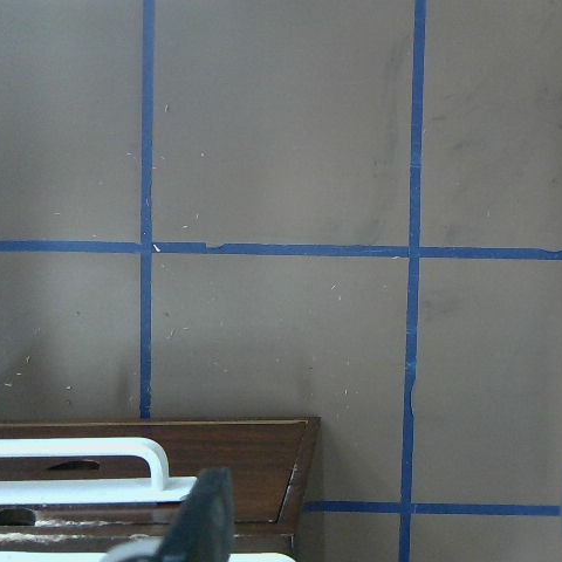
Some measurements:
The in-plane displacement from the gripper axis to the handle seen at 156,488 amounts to 6 inches to the left and 4 inches down.
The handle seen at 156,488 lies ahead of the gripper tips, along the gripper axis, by 7 inches.
